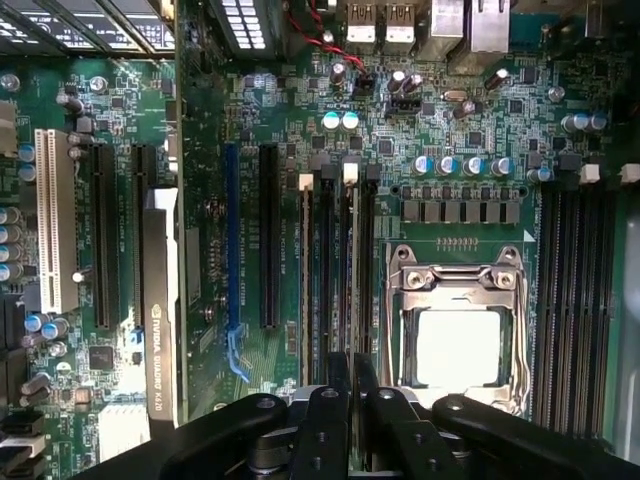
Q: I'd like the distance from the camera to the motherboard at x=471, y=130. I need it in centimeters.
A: Looks like 19.8 centimetres.
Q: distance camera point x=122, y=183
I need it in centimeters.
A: Estimated at 19.4 centimetres.
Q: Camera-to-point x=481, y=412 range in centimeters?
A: That's 9.8 centimetres.
